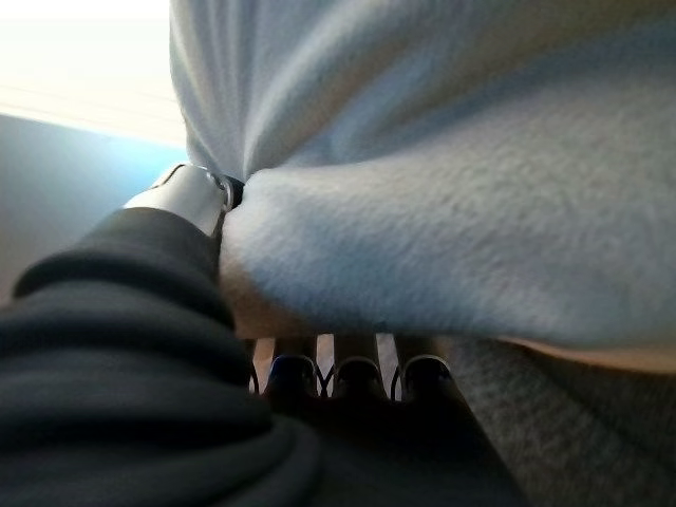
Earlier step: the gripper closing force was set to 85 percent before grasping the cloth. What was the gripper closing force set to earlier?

The gripper closing force was set to 85 percent.

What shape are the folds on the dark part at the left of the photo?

Rounded, curved ridges

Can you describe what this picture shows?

A dark robotic hand with metallic joints is holding a piece of soft, pale grey-blue fabric in a brightly lit space.

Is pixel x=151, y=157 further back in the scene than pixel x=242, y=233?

yes

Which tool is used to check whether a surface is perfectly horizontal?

A spirit level

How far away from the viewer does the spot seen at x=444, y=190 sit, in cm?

6

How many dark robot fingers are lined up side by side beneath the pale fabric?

Three

